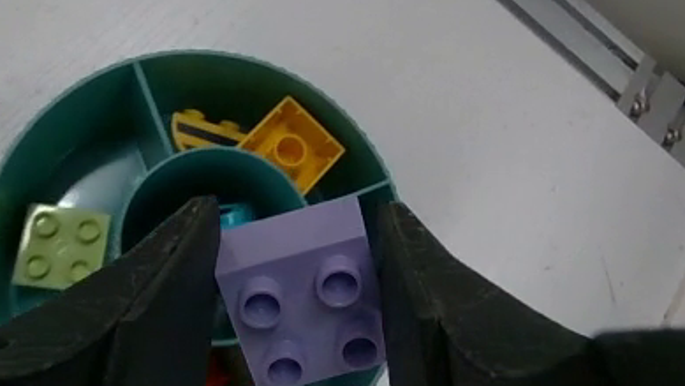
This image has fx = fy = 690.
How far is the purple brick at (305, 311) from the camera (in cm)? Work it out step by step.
Physical size ≈ 3.8 cm
Opposite edges: (280, 213), (324, 380)
Size in the image = √((324 − 280)² + (380 − 213)²) = 173 px
Distance = focal length × physical size / size in the image = 690 × 3.8 / 173 = 15.2 cm
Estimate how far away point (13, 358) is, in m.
0.067
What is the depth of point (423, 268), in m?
0.101
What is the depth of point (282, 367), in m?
0.151
